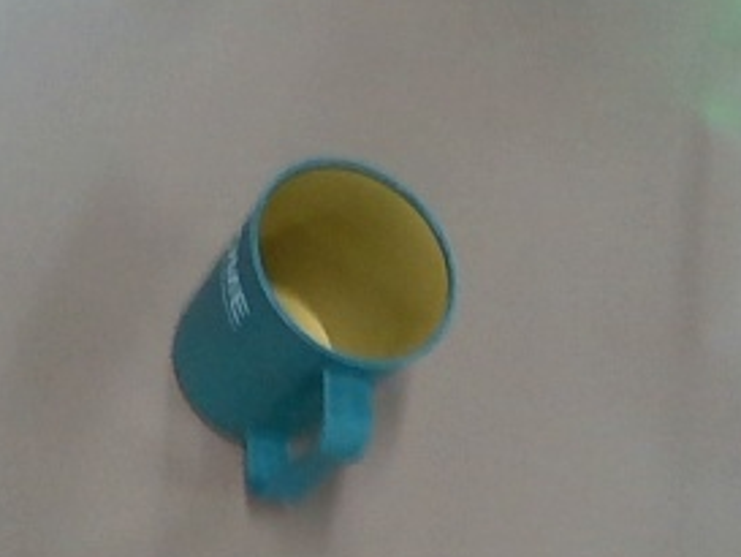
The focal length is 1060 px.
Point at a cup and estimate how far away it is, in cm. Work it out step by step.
Pixel: (329, 294)
Edge pixels: (237, 438), (402, 189)
Size in pixels = √((402 - 237)² + (438 - 189)²) = 299 px
Actual size ≈ 11.5 cm
Distance = focal length × actual size / size in pixels = 1060 × 11.5 / 299 = 40.8 cm
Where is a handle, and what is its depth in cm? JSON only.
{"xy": [280, 474], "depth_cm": 39.7}
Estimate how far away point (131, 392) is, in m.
0.411
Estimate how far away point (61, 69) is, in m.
0.468
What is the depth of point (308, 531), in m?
0.416
